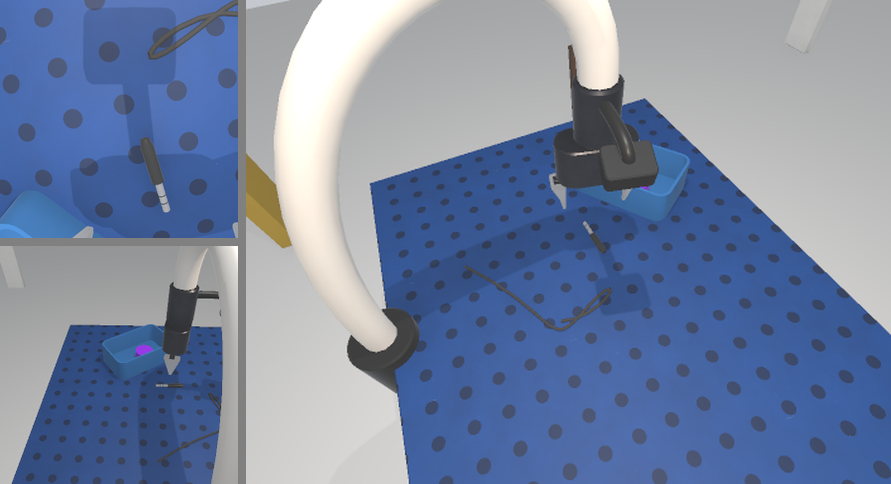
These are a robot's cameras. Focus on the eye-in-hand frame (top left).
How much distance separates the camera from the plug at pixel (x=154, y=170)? 21.9 cm
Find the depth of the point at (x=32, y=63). 21.8 cm
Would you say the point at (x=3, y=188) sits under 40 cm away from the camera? yes
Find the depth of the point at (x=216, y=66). 21.1 cm
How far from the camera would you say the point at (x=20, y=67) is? 22.0 cm
